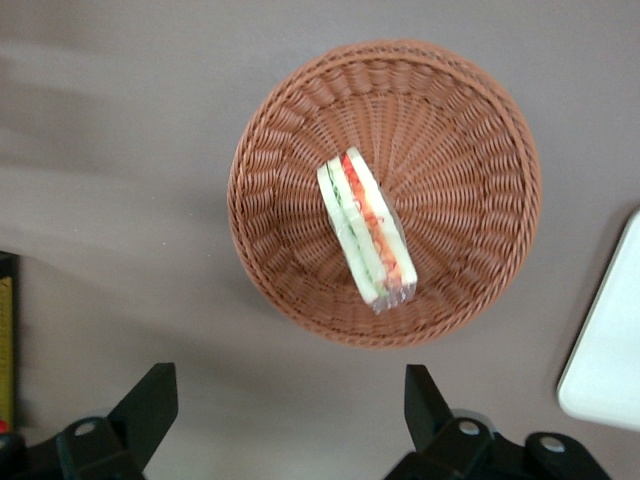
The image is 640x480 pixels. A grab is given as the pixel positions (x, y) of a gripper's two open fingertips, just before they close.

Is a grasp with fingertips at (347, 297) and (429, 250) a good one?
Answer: Yes

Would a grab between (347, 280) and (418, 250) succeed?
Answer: Yes

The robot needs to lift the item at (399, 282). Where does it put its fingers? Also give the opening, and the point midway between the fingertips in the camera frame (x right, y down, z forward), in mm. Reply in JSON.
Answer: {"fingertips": [[330, 268], [418, 224]], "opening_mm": 85, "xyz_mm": [44, 2, 336]}

